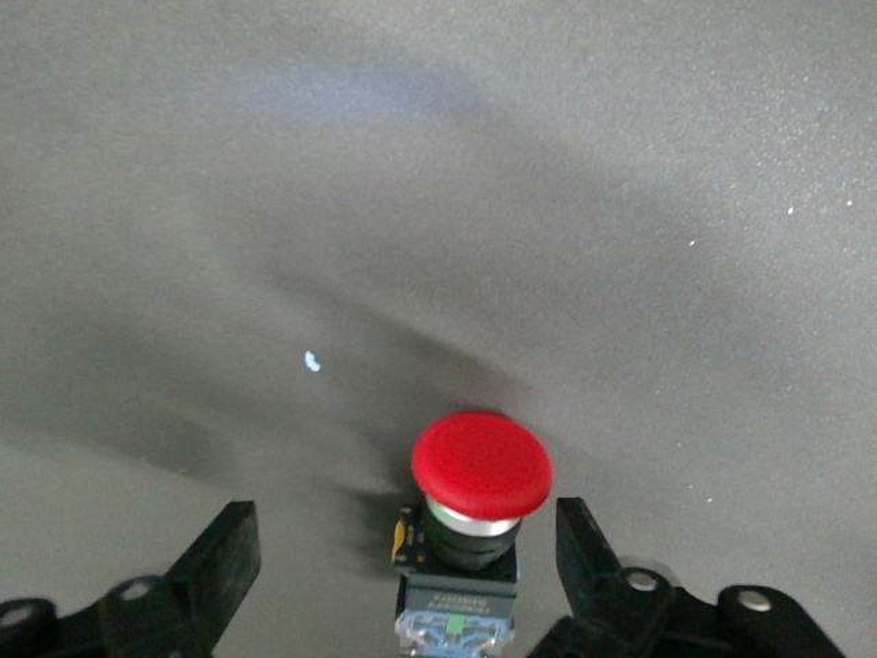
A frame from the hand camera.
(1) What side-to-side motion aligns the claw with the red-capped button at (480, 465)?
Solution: right by 0.8 in
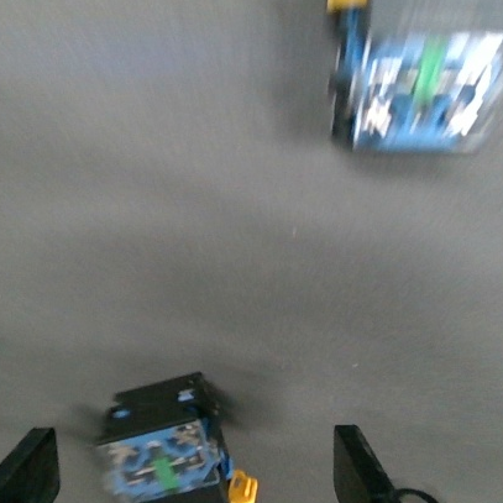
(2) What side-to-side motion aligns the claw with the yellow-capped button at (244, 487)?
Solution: right by 0.6 in
